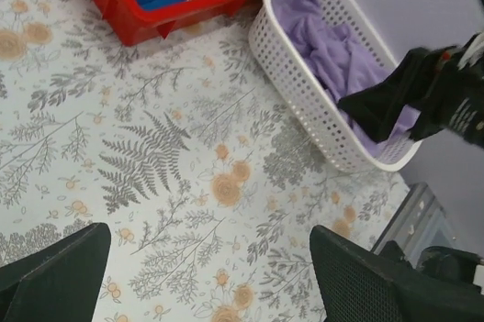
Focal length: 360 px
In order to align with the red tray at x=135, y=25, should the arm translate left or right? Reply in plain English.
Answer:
From the hand's current position, the red tray at x=135, y=25 is to the left.
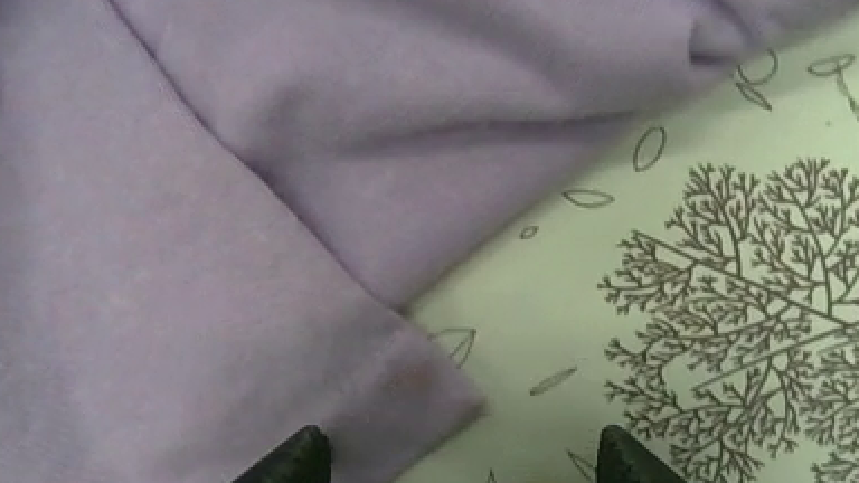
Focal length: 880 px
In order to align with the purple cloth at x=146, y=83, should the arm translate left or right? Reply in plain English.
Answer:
From the hand's current position, the purple cloth at x=146, y=83 is to the left.
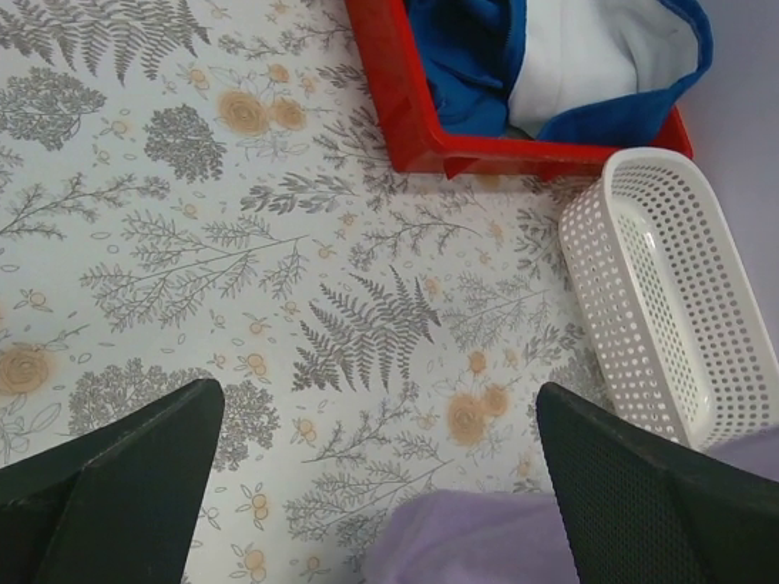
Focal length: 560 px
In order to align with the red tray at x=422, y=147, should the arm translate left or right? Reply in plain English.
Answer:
From the hand's current position, the red tray at x=422, y=147 is to the right.
